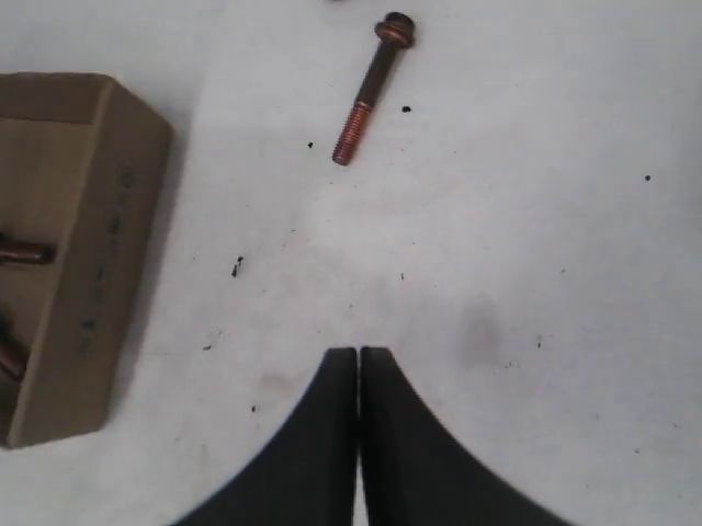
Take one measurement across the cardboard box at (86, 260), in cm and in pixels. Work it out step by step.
Real span ≈ 17.1 cm
Edge pixels: (86, 73), (86, 433)
Span in the image = 433 − 73 = 360 px
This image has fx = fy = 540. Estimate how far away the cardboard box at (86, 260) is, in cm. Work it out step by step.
Distance = focal length × real span ÷ span in the image = 540 × 17.1 ÷ 360 = 25.6 cm
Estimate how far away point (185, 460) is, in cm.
25.8
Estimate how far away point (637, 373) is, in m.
0.233
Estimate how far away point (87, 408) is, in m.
0.262
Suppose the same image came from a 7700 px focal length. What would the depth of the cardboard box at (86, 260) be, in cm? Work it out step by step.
Distance = focal length × real span ÷ span in the image = 7700 × 17.1 ÷ 360 = 365.8 cm
